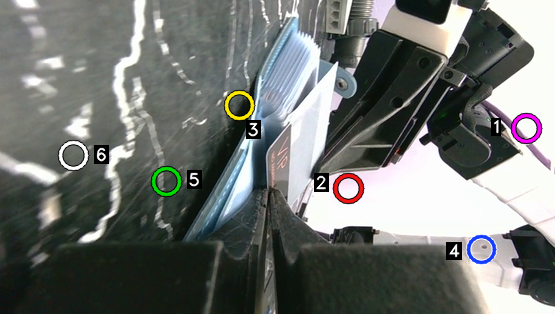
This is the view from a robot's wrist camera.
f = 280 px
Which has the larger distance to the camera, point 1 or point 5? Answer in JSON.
{"answer": "point 1"}
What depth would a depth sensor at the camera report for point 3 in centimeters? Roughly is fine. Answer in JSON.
{"answer_cm": 12}
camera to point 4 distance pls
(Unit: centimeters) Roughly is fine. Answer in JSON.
{"answer_cm": 41}
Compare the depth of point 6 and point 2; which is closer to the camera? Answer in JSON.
{"answer": "point 6"}
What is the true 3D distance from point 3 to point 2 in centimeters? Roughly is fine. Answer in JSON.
{"answer_cm": 70}
